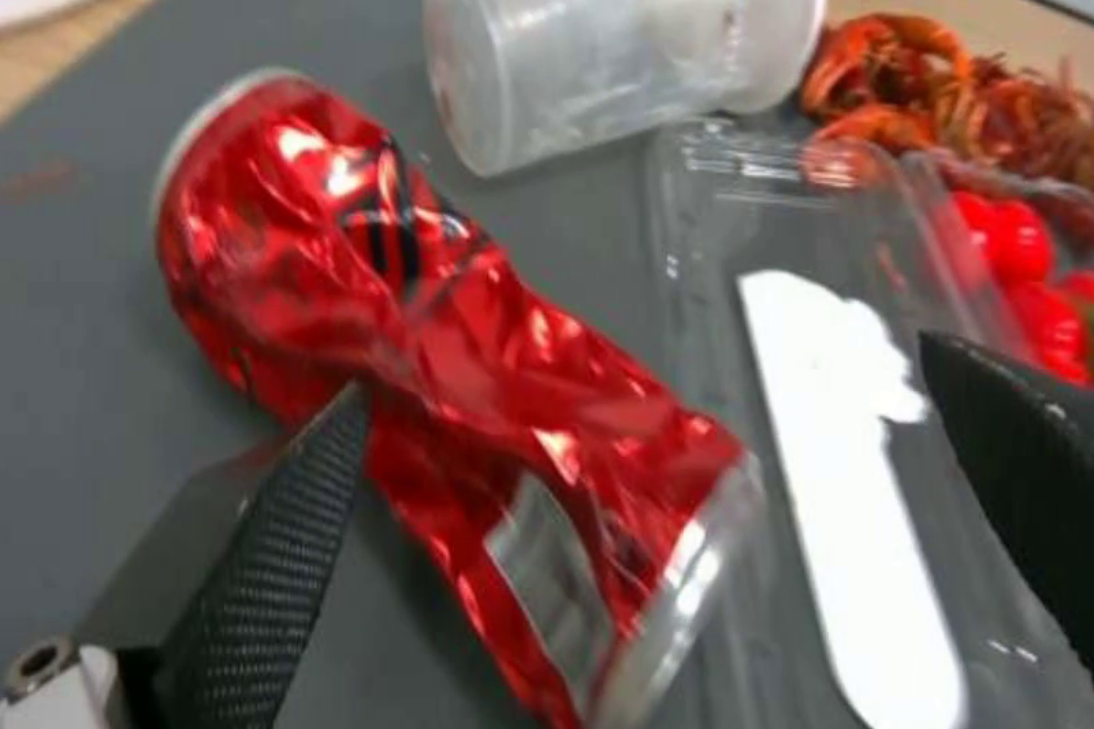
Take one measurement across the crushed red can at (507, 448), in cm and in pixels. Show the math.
Real span ≈ 13.2 cm
Opposite edges: (186, 127), (694, 635)
Span in the image = √((694 - 186)² + (635 - 127)²) = 718 px
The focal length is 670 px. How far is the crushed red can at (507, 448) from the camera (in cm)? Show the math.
Distance = focal length · real span / span in the image = 670 · 13.2 / 718 = 12.3 cm
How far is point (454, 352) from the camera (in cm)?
13.4
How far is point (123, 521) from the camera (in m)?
0.14
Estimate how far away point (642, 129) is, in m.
0.26
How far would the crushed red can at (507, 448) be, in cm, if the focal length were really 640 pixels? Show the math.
Distance = focal length · real span / span in the image = 640 · 13.2 / 718 = 11.8 cm
